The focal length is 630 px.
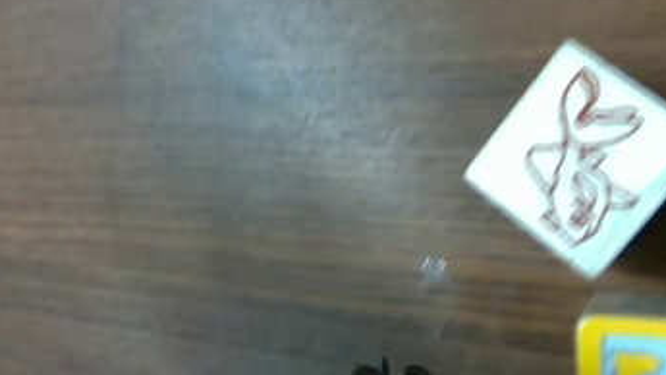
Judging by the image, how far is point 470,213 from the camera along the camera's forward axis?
0.141 metres

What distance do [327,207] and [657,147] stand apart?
83 millimetres

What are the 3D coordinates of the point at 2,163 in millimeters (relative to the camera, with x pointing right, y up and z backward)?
(-109, 8, -218)

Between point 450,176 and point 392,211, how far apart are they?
0.017 meters

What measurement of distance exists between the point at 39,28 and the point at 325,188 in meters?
0.120

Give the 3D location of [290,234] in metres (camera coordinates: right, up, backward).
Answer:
(-0.010, -0.012, -0.164)

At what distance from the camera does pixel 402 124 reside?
150 mm

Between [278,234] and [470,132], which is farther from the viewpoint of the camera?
[278,234]

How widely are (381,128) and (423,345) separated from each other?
0.052m

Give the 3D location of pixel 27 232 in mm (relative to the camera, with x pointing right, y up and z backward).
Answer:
(-98, -14, -212)

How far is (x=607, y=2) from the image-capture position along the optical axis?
0.417 feet

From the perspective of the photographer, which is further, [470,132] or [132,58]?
[132,58]

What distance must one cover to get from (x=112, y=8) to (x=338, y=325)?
0.119 metres

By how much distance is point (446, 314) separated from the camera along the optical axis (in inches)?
5.64

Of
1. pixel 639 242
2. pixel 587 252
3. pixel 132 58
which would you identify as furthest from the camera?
pixel 132 58

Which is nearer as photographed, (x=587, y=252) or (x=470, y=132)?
(x=587, y=252)

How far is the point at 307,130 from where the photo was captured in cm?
16.2

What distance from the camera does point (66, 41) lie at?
0.205m

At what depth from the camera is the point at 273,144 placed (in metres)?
0.167

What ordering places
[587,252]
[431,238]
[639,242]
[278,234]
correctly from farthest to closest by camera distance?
[278,234], [431,238], [639,242], [587,252]

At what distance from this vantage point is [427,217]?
0.146 meters

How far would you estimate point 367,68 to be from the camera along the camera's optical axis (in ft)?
0.506

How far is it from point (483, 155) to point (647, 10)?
5.1 centimetres
